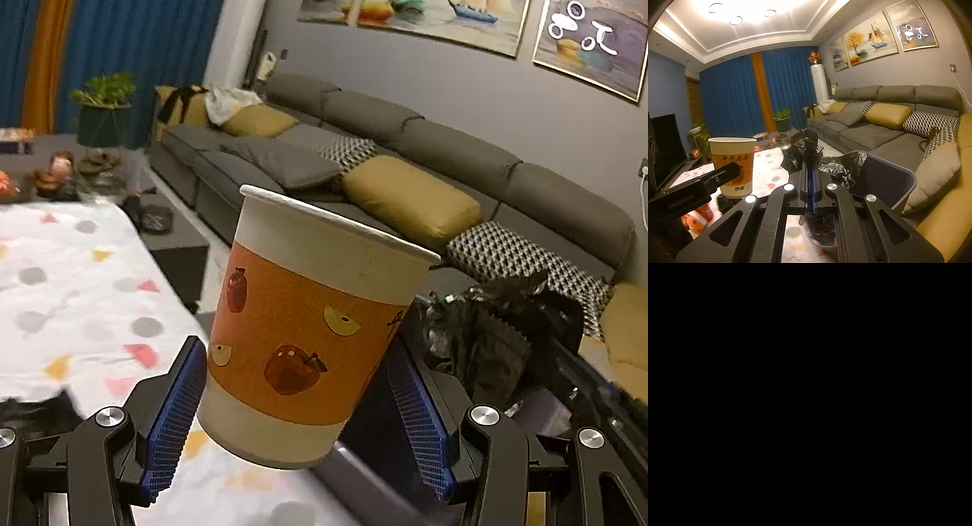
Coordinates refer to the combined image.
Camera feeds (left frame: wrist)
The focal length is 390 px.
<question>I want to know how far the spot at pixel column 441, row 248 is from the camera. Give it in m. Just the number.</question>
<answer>1.546</answer>
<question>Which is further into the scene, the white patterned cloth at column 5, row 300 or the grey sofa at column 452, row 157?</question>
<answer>grey sofa</answer>
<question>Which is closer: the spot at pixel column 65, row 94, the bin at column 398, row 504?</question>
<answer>bin at column 398, row 504</answer>
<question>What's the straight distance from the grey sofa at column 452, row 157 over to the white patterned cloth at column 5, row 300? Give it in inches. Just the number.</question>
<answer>72.8</answer>
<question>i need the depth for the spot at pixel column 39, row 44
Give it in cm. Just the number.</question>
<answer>195.1</answer>
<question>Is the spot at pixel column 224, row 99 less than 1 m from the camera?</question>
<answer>no</answer>
